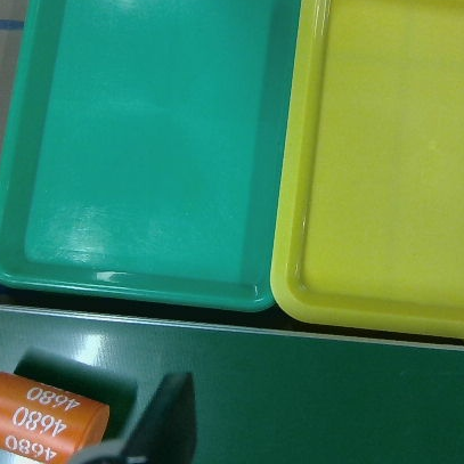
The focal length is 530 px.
**Question:** To set a sponge in the opposite half of the image from the orange cylinder near (x=42, y=423), should the robot put it in the left or right half?
A: right B: left
**Answer:** A

**Question:** Scanning this image left to right, as in English, would you reach the orange cylinder near (x=42, y=423) before or after the centre?
A: before B: after
**Answer:** A

